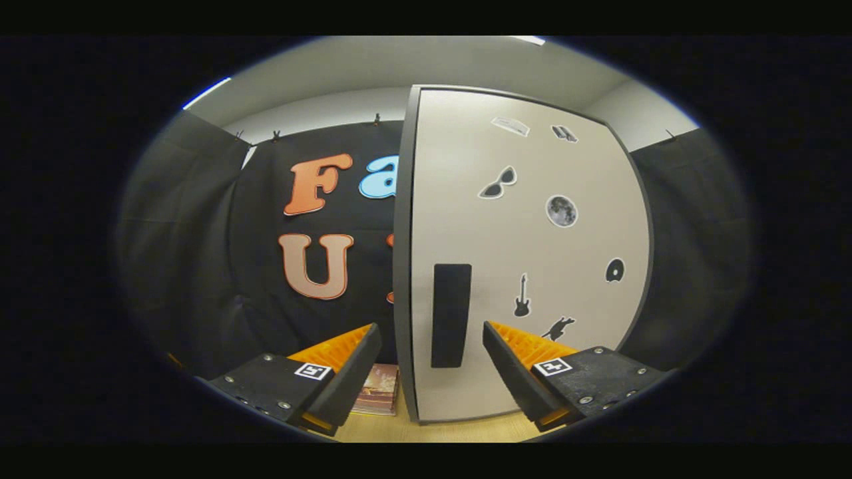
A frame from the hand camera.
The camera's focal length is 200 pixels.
Input: Compute the depth of the handle in camera coordinates. (Unit: inches) Tell me briefly.
Output: About 8 in from the camera.
Input: Check whether the handle measures more than 0.8 in from side to side.
Output: Yes.
Input: distance camera the door
(Unit: inches) Tell me briefly.
Output: Somewhere near 8 in.
